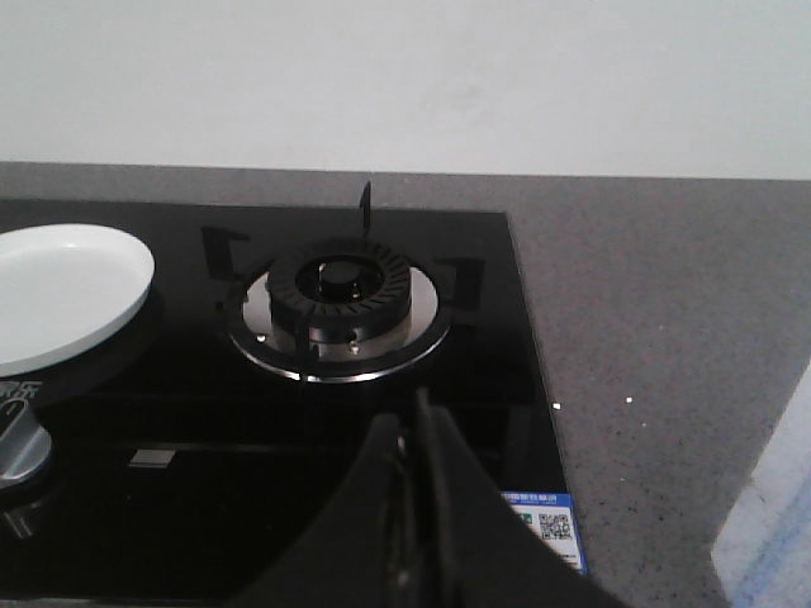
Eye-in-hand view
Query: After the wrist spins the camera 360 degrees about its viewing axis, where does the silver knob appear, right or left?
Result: left
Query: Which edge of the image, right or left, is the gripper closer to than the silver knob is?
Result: right
